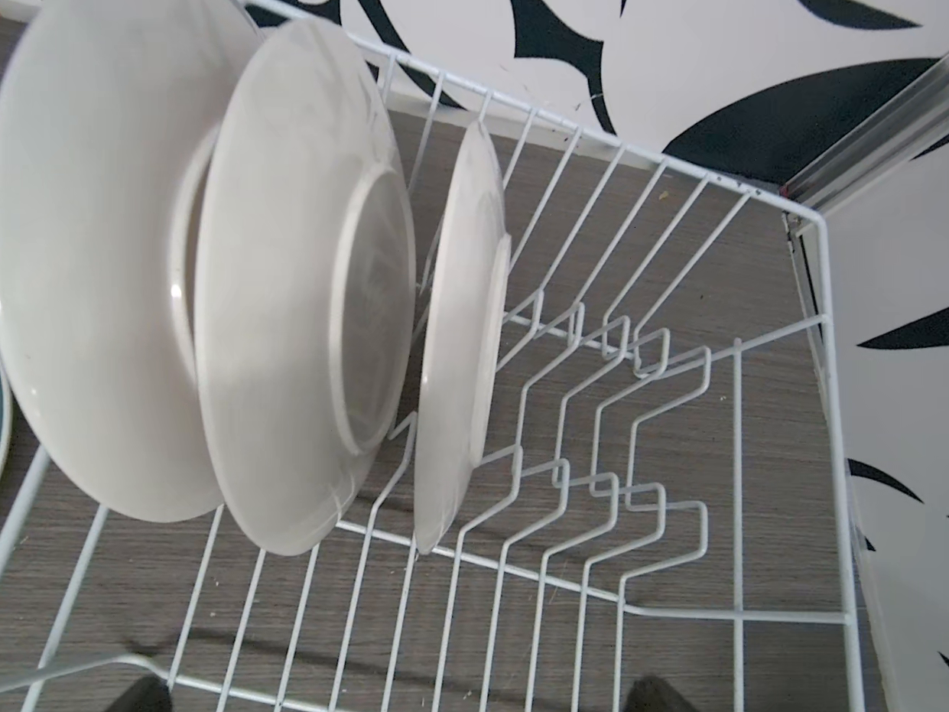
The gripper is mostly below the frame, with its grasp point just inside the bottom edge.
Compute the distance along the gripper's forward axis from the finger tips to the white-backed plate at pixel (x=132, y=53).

4.5 in.

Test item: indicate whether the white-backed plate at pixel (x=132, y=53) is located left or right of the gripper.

Left.

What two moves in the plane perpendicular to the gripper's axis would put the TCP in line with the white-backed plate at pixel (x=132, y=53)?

Left 3.4 in and up 4.2 in.

